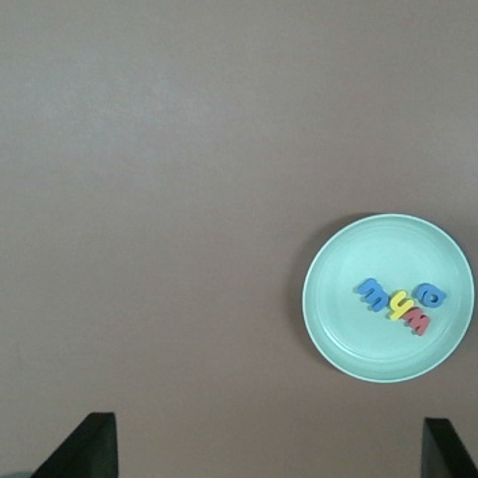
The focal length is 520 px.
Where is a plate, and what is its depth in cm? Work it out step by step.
Pixel: (399, 251)
Edge pixels: (303, 298), (473, 298)
Size in pixels = 473 − 303 = 170 px
Physical size ≈ 19.9 cm
Distance = focal length × physical size / size in pixels = 520 × 19.9 / 170 = 60.9 cm
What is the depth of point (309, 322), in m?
0.596
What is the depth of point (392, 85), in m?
0.585
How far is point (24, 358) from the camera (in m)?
0.607
